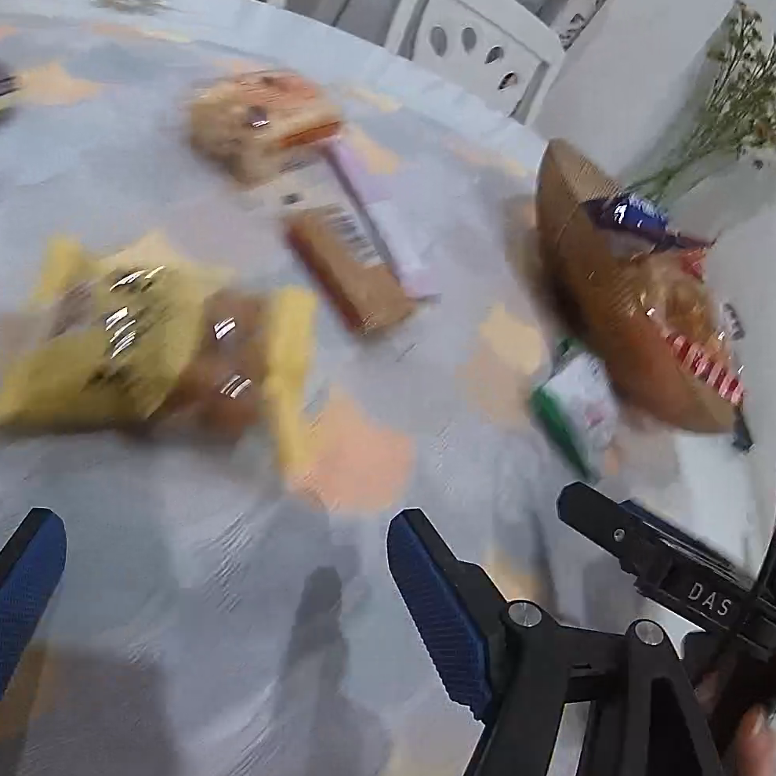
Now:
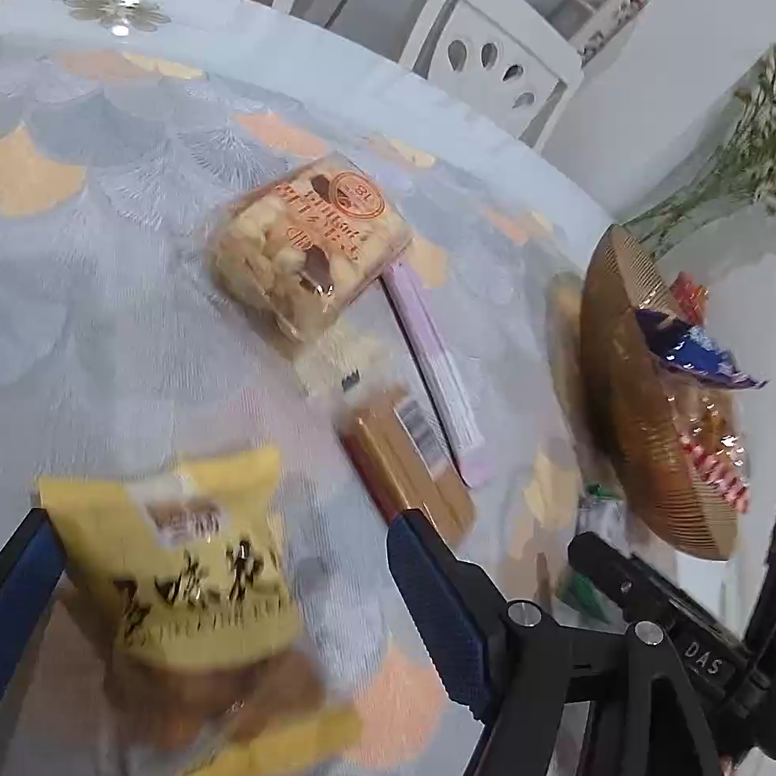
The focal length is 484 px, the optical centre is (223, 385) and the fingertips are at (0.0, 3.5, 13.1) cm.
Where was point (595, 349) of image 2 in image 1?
[552, 243]
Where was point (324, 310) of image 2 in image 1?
[262, 142]
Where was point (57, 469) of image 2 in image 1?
[66, 229]
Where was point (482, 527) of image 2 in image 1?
[427, 332]
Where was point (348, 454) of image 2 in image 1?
[291, 242]
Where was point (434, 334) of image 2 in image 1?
[376, 190]
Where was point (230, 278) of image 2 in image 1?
[200, 136]
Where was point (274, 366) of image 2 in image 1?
[233, 189]
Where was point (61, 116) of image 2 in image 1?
[86, 56]
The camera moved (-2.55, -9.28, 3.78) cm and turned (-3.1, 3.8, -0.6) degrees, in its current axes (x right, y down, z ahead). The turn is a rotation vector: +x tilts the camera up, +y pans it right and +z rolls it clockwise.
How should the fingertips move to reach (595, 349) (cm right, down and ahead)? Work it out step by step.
Match in image 1: (552, 243)
Lens distortion: too large to triangulate
Depth ≈ 22.8 cm
Right of the camera ≈ 22.4 cm
Down from the camera ≈ -2.1 cm
Offset = (right, down, depth) - fingertips = (22.4, -2.1, 22.8) - (0.0, 3.5, 13.1) = (22.4, -5.6, 9.7) cm
Between the fingers? no
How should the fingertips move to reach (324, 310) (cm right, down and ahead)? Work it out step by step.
Match in image 1: (262, 142)
Lens distortion: too large to triangulate
Depth ≈ 14.8 cm
Right of the camera = (x - centre x) · depth / focal length = (324 - 223) · 14.8 / 484 = 3.1 cm
Down from the camera = (y - centre y) · depth / focal length = (310 - 385) · 14.8 / 484 = -2.3 cm
Offset = (right, down, depth) - fingertips = (3.1, -2.3, 14.8) - (0.0, 3.5, 13.1) = (3.1, -5.8, 1.7) cm
Between the fingers? no
